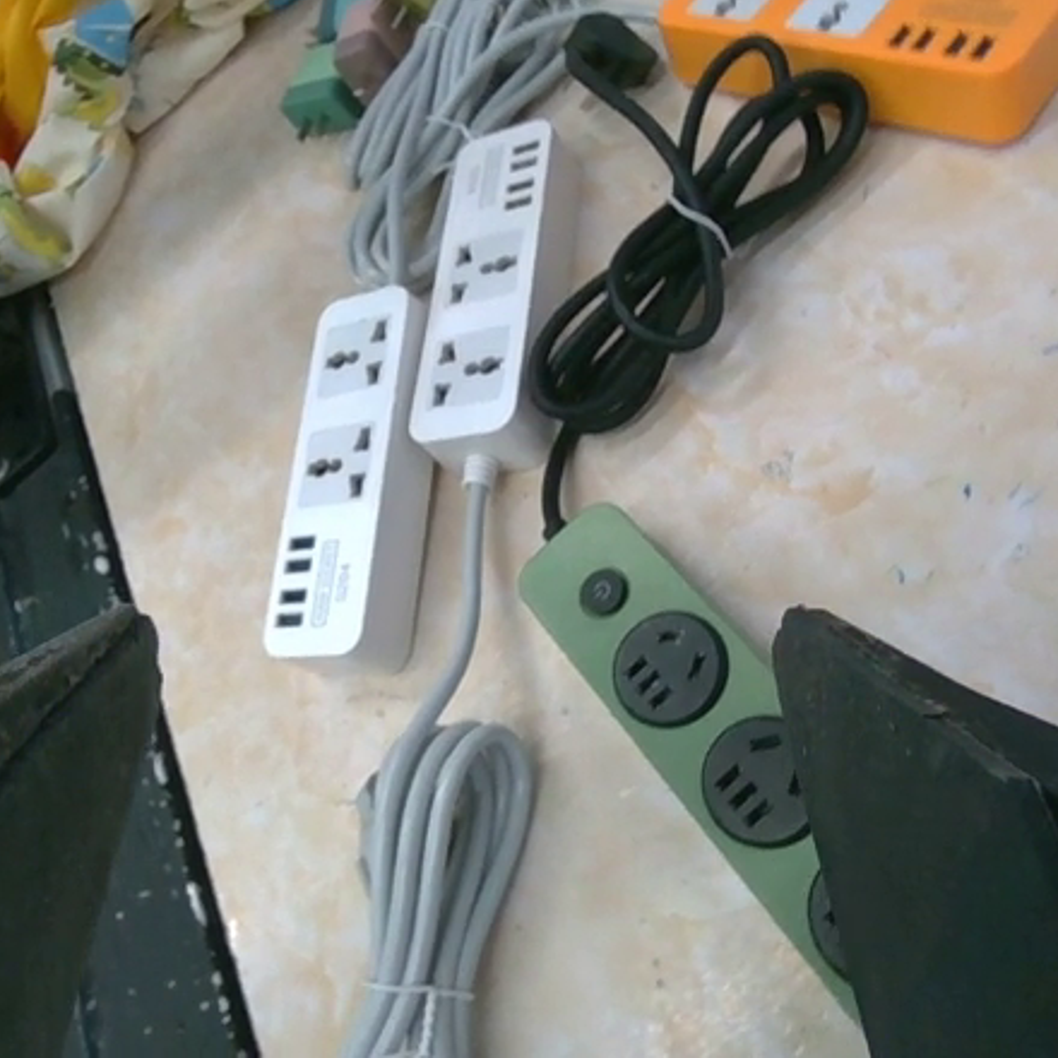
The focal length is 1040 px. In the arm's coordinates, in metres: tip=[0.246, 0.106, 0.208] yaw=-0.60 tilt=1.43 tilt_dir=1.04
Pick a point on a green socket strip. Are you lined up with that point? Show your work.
Green socket strip: pixel (681, 679)
Going straight down, the gripper lands at: (768, 854)
Gap right in the picture ~ -0.019 m
Gap up in the picture ~ 0.052 m
Picture right, in the arm's axes = (cos(yaw), sin(yaw)) = (cos(-0.60), sin(-0.60)) = (0.825, -0.565)
Picture up, in the arm's axes = (-sin(yaw), cos(yaw)) = (0.565, 0.825)
Move = gap right * picture right + gap up * picture up = -0.019 * (0.825, -0.565) + 0.052 * (0.565, 0.825) = (0.014, 0.054) m
Goal = tip + move = (0.246, 0.106) + (0.014, 0.054) = (0.260, 0.160) m
Length of the move = sqrt(0.014**2 + 0.054**2) = 0.056 m
Lined up (within 0.02 m)? 0.056 >= 0.02, so no
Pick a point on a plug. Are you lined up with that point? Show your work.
Plug: pixel (595, 34)
Going straight down, the gripper lands at: (768, 854)
Gap right in the picture ~ -0.026 m
Gap up in the picture ~ 0.352 m
Picture right, in the arm's axes = (cos(yaw), sin(yaw)) = (cos(-0.60), sin(-0.60)) = (0.825, -0.565)
Picture up, in the arm's axes = (-sin(yaw), cos(yaw)) = (0.565, 0.825)
Move = gap right * picture right + gap up * picture up = -0.026 * (0.825, -0.565) + 0.352 * (0.565, 0.825) = (0.177, 0.305) m
Goal = tip + move = (0.246, 0.106) + (0.177, 0.305) = (0.423, 0.411) m
Length of the move = sqrt(0.177**2 + 0.305**2) = 0.353 m
Lined up (within 0.02 m)? 0.353 >= 0.02, so no
